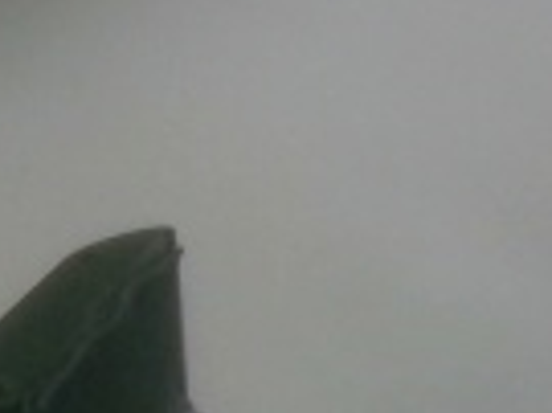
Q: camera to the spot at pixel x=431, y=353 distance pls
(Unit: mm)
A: Around 180 millimetres.
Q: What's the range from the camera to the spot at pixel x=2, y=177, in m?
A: Roughly 0.262 metres from the viewpoint.
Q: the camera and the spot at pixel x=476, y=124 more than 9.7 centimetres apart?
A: Yep.
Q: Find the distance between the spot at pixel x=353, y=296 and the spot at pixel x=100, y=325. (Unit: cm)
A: Around 12.4 centimetres.
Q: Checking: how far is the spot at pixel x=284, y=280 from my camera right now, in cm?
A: 20.6 centimetres.
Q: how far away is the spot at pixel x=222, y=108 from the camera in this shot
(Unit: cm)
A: Approximately 25.7 centimetres.
